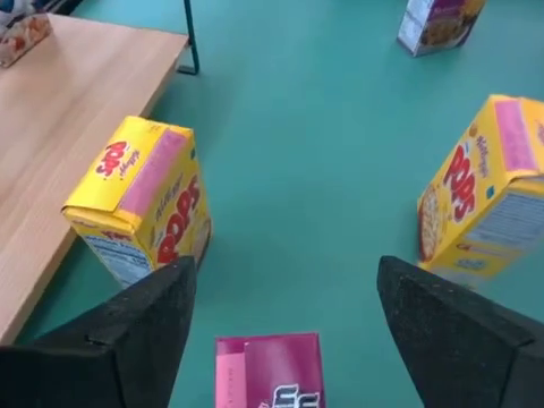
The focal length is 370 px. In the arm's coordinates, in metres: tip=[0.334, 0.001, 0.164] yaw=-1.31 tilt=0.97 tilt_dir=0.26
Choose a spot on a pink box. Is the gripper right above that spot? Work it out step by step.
Pink box: pixel (269, 372)
Going straight down, the gripper lands at: (269, 382)
Offset right in the image ≈ -0.005 m
Offset up in the image ≈ -0.018 m, after correcting for the viewing angle (in raw pixels, the point is above the landing spot)
Image right, in the arm's axes = (cos(yaw), sin(yaw)) = (cos(-1.31), sin(-1.31)) = (0.258, -0.966)
Image up, in the arm's axes = (-sin(yaw), cos(yaw)) = (0.966, 0.258)
Move = offset right * image right + offset up * image up = -0.005 * (0.258, -0.966) + (-0.018) * (0.966, 0.258) = (-0.019, 0.000) m
Target = tip + move = (0.334, 0.001) + (-0.019, 0.000) = (0.315, 0.001) m
Length of the move = sqrt((-0.019)^2 + 0.000^2) = 0.019 m
Lined up (within 0.02 m)? 0.019 < 0.02, so yes
